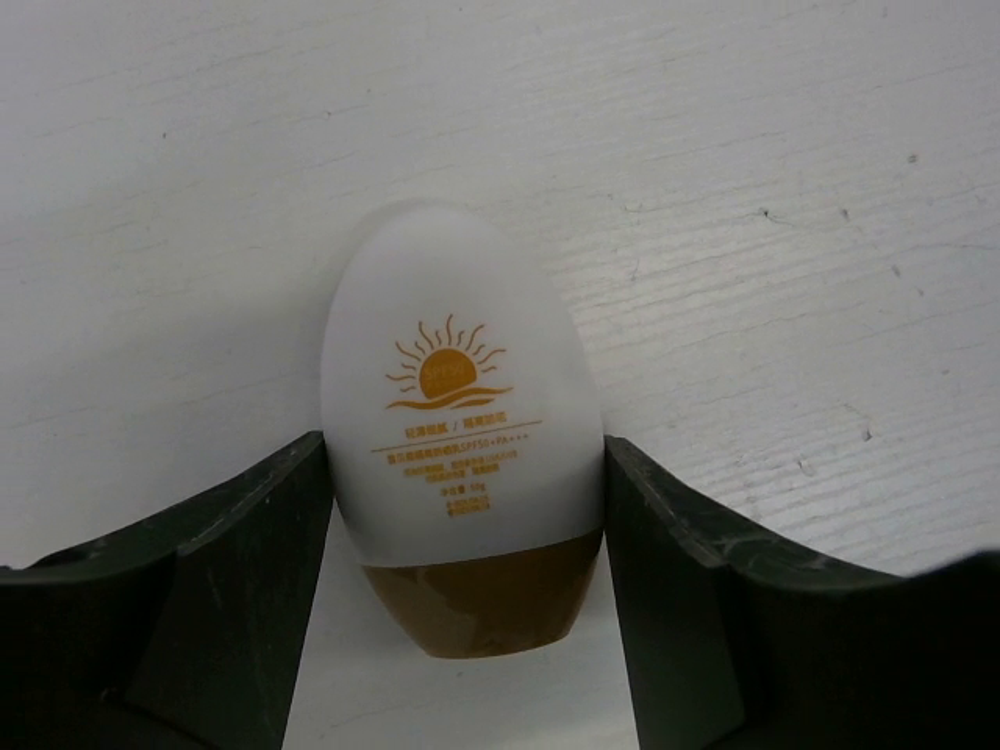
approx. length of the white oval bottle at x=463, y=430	9.9 cm
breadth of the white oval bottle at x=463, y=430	5.9 cm
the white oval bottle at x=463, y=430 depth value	12.3 cm
